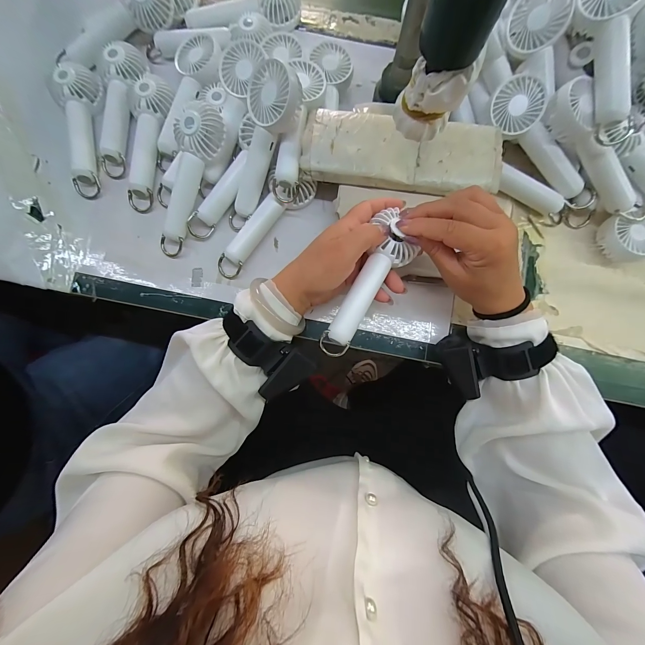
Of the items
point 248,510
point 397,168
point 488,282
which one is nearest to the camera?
point 248,510

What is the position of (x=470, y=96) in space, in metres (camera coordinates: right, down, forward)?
(0.180, -0.275, 0.345)

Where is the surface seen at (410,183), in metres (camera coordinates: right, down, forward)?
(0.096, -0.151, 0.308)

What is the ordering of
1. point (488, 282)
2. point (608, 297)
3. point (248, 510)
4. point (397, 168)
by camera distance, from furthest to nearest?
point (608, 297), point (397, 168), point (488, 282), point (248, 510)

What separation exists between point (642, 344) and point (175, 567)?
50.9 cm

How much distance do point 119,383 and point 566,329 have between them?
0.735 meters

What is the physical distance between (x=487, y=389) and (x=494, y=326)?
0.079 metres

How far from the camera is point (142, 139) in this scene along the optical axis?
34.5cm

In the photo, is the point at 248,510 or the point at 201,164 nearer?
the point at 248,510

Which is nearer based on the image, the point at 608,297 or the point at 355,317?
the point at 355,317

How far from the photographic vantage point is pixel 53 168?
35.9cm

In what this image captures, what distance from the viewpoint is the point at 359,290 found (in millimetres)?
275

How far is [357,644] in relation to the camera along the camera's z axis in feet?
0.515

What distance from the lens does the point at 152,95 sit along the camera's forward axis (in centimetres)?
34.1

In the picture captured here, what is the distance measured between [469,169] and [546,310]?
18.8cm

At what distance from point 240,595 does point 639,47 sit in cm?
58.3

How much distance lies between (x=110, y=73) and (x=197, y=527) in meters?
0.498

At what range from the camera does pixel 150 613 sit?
0.149 m

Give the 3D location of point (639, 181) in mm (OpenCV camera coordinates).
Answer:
(356, -158, 319)

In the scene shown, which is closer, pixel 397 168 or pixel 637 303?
pixel 397 168

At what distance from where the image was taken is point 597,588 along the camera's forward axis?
199 mm

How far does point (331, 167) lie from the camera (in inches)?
12.01

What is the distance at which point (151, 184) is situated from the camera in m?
0.347
